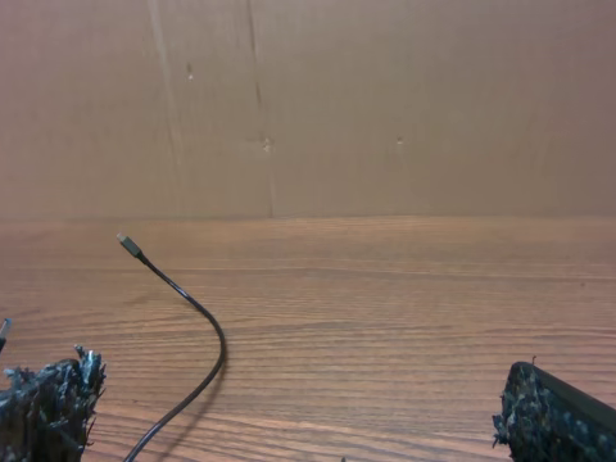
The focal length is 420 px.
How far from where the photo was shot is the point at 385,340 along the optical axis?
0.38 metres

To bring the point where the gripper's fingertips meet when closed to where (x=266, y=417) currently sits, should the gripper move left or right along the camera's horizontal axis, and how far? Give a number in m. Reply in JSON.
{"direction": "left", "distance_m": 0.030}

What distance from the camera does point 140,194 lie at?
68.8 centimetres

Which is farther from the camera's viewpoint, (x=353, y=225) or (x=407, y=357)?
(x=353, y=225)

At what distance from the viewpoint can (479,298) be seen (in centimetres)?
42.6

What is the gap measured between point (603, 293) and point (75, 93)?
2.433 feet

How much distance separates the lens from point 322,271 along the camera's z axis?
0.50 meters

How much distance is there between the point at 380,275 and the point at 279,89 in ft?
0.97

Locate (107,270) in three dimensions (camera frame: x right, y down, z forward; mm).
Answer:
(-267, 52, 550)

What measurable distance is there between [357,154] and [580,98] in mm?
289

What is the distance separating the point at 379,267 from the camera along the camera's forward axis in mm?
498

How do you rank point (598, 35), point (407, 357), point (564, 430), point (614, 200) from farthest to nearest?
point (614, 200)
point (598, 35)
point (407, 357)
point (564, 430)

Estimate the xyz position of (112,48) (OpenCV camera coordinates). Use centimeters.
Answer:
(-28.3, -26.4, 59.4)

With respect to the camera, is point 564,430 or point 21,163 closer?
point 564,430

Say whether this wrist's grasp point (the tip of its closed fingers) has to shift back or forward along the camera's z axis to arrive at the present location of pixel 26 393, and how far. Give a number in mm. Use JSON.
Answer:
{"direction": "back", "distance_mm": 24}

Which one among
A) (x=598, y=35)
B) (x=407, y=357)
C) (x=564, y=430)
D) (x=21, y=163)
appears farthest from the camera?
(x=21, y=163)

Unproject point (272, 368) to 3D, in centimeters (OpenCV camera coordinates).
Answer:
(-3.1, 11.9, 36.1)

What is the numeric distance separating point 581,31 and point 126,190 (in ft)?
2.23

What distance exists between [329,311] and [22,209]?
637mm

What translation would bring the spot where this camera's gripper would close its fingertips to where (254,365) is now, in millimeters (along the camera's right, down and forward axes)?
(-46, 83, 271)

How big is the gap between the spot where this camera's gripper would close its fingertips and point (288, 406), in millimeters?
249

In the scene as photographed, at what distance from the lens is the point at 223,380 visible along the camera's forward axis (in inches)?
13.90

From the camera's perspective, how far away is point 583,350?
348 mm

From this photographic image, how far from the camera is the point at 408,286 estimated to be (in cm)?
45.6

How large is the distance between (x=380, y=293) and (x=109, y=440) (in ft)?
0.92

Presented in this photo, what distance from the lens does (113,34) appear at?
586 millimetres

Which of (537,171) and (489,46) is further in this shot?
(537,171)
